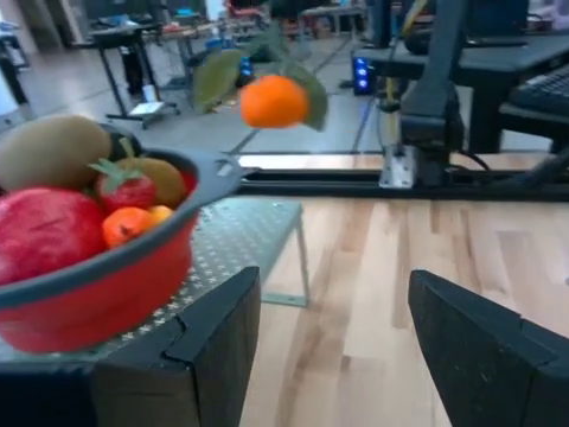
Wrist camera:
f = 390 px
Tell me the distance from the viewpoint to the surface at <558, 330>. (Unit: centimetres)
36.5 cm.

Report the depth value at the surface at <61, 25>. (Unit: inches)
205.7 in.

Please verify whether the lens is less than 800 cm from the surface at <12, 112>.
Yes.

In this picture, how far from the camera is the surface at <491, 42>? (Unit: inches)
34.9 in.

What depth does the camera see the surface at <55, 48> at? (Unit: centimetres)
526.8 cm.

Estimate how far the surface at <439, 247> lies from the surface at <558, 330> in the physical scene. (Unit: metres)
0.169 m.

